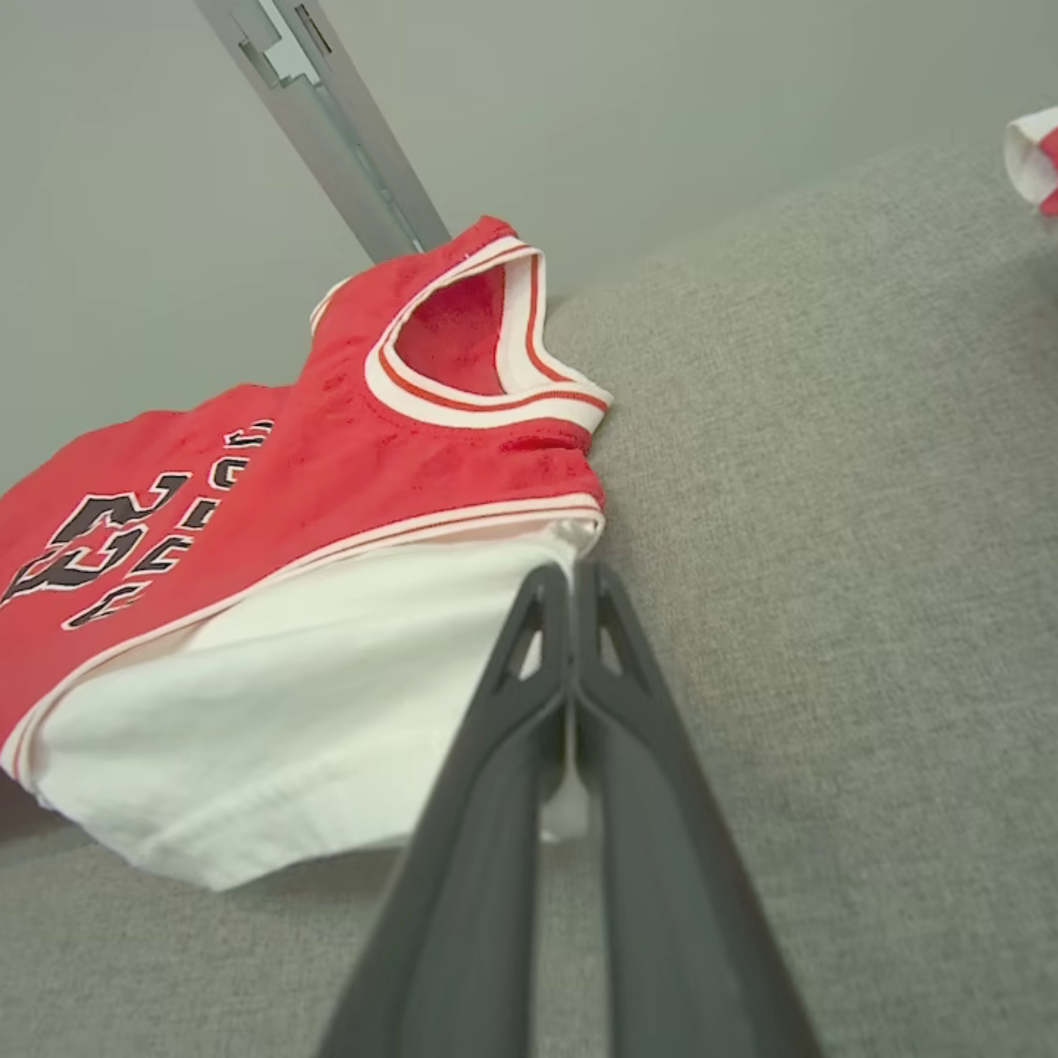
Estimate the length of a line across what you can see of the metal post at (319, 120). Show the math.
Physical size ≈ 6.8 cm
Edges: (290, 140), (366, 90)
Size in the image = √((366 − 290)² + (140 − 90)²) = 91 px
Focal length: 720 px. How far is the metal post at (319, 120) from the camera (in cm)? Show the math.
Distance = focal length × physical size ÷ size in the image = 720 × 6.8 ÷ 91 = 53.8 cm
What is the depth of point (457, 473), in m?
0.208
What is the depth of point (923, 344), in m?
0.213
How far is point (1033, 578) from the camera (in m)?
0.154
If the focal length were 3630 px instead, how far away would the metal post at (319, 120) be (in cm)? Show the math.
Distance = focal length × physical size ÷ size in the image = 3630 × 6.8 ÷ 91 = 271.3 cm
